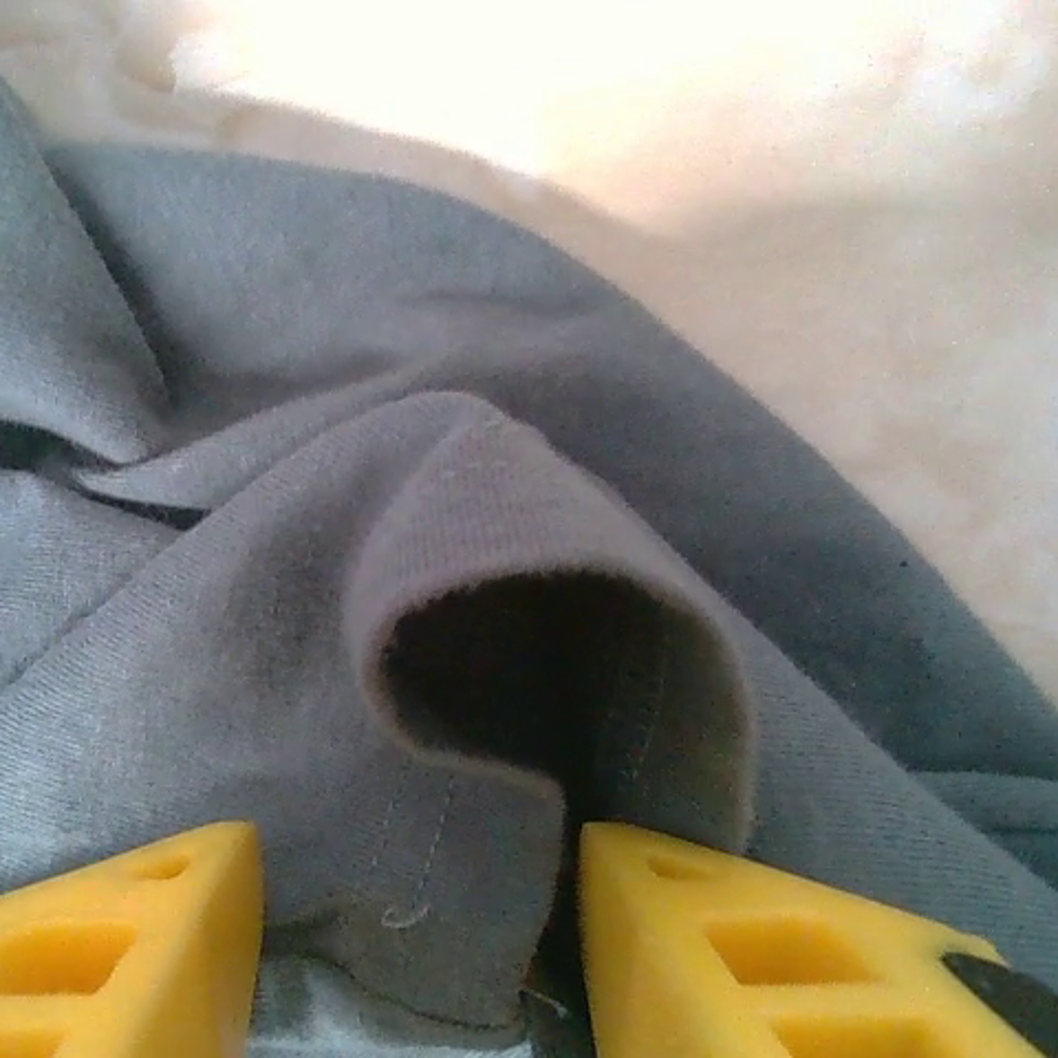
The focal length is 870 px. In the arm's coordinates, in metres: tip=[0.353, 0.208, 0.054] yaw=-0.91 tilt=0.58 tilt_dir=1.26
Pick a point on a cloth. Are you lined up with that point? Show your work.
Cloth: pixel (162, 490)
Where the gripper would land: (420, 865)
Gap right in the image ≈ -0.037 m
Gap up in the image ≈ 0.042 m
Image right, in the arm's axes = (cos(yaw), sin(yaw)) = (cos(-0.91), sin(-0.91)) = (0.614, -0.790)
Image up, in the arm's axes = (-sin(yaw), cos(yaw)) = (0.790, 0.614)
Move = gap right × image right + gap up × image up = -0.037 × (0.614, -0.790) + 0.042 × (0.790, 0.614) = (0.010, 0.055) m
Goal = tip + move = (0.353, 0.208) + (0.010, 0.055) = (0.363, 0.263) m
Distance to move = √(0.010² + 0.055²) = 0.056 m
Lined up (within 0.02 m)? 0.056 ≥ 0.02, so no
